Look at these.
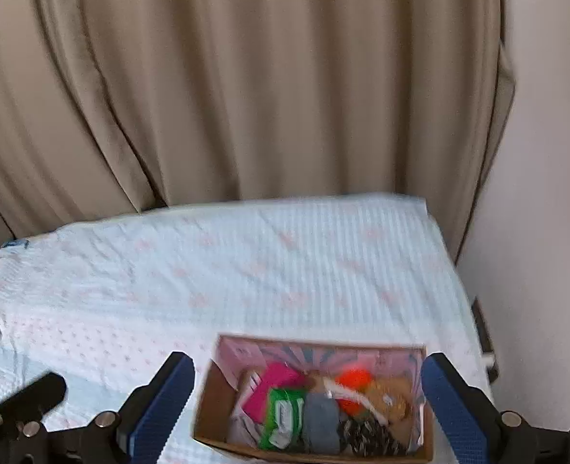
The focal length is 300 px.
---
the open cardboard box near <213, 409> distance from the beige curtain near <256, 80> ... 27 inches
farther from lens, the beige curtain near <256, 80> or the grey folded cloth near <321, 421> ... the beige curtain
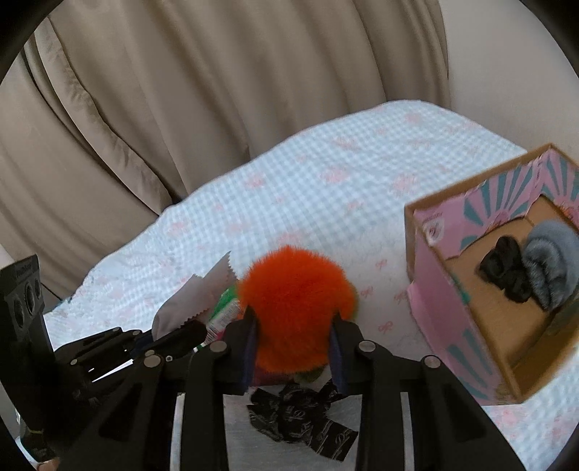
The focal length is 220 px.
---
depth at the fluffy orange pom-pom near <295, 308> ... 4 inches
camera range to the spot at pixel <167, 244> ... 17 inches
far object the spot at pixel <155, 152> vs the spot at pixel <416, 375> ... the spot at pixel <155, 152>
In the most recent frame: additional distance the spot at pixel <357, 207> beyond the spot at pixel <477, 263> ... 5 inches
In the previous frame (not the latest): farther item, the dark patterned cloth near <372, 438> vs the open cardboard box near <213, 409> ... the open cardboard box
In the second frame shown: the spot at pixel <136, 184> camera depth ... 21 inches
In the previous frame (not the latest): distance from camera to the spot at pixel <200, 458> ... 14 inches
